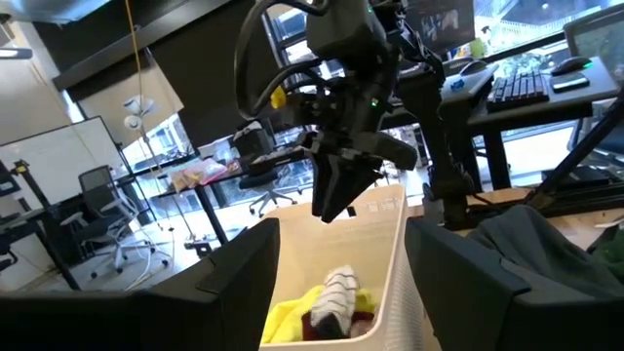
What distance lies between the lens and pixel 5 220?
2808mm

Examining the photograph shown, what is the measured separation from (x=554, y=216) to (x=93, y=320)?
862 millimetres

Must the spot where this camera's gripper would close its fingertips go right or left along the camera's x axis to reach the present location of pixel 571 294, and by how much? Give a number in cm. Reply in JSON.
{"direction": "right", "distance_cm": 3.7}

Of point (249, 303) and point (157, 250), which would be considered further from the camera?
point (157, 250)

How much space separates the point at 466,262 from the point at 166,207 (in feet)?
14.187

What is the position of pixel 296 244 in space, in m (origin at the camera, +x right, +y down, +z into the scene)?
(-0.039, 0.142, 0.688)

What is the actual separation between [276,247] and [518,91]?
113.7cm

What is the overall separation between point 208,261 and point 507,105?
1094mm

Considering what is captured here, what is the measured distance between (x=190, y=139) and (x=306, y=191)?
5.414ft

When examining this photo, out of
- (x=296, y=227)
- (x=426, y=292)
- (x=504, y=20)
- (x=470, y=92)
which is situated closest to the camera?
(x=426, y=292)

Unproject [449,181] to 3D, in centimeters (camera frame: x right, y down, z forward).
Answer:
(31.0, 0.7, 72.1)

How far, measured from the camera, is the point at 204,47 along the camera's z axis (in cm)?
355.6

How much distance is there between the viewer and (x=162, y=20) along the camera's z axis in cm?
354.9

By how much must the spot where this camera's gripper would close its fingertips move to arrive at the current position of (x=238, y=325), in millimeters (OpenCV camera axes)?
(-25, 10, -48)

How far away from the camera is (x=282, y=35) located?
342.6cm

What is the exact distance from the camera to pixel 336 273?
543mm

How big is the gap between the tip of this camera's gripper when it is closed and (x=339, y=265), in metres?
0.580

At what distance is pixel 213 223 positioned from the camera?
10.299ft

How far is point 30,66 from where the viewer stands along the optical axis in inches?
160.98

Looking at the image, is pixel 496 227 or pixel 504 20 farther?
pixel 504 20

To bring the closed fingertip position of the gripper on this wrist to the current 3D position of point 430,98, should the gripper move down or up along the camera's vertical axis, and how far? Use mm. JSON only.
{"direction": "up", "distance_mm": 171}

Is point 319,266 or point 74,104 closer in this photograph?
point 319,266

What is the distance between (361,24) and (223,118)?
12.270 feet

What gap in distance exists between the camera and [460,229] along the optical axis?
77.3 centimetres

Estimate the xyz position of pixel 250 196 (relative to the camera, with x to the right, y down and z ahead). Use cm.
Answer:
(-78.5, 21.2, 381.8)

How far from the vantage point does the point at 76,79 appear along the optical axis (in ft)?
13.347

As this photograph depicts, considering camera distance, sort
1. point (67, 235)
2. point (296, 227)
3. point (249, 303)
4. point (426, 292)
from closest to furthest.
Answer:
1. point (249, 303)
2. point (426, 292)
3. point (296, 227)
4. point (67, 235)
